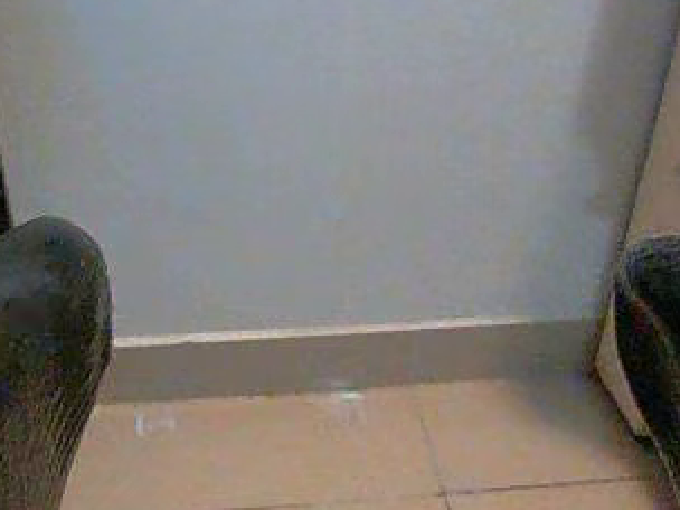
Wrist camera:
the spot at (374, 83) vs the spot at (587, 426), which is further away The spot at (587, 426)
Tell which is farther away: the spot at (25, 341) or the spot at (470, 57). The spot at (470, 57)
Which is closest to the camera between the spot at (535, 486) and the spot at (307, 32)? The spot at (307, 32)
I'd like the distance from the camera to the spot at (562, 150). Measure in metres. 1.005 metres
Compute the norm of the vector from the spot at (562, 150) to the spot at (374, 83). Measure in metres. 0.232 metres
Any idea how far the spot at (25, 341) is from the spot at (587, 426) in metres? 1.115 metres
